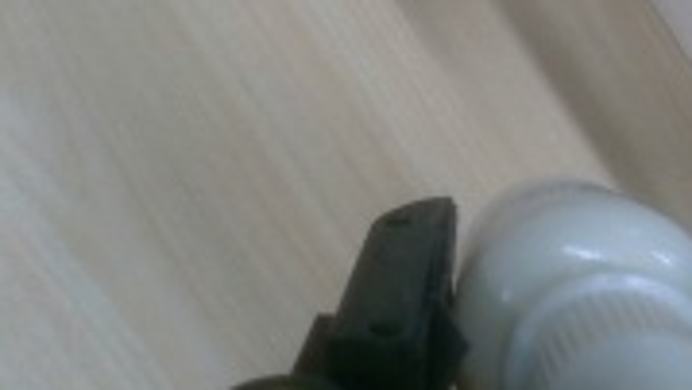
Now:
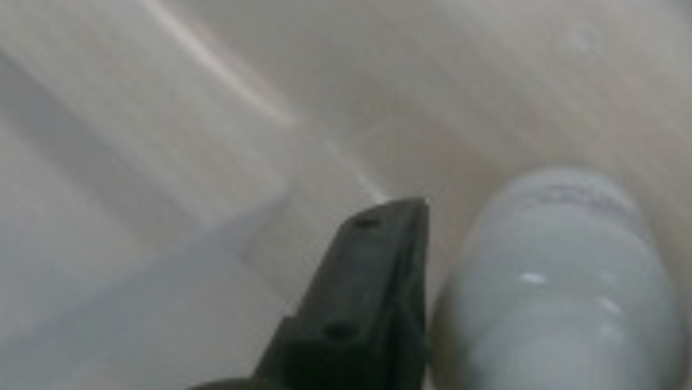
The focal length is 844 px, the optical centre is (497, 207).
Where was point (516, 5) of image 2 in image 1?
out of view
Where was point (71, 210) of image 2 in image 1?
out of view
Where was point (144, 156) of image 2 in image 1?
out of view
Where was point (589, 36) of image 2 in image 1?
out of view
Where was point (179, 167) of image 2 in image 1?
out of view
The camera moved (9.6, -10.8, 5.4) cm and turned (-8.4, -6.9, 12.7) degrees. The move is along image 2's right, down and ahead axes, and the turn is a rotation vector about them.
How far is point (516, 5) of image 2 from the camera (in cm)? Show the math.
Same point in image 1: out of view, so can't triangulate
Estimated depth ≈ 14.1 cm
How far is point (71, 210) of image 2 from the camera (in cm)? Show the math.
Same point in image 1: out of view, so can't triangulate
Estimated depth ≈ 15.2 cm
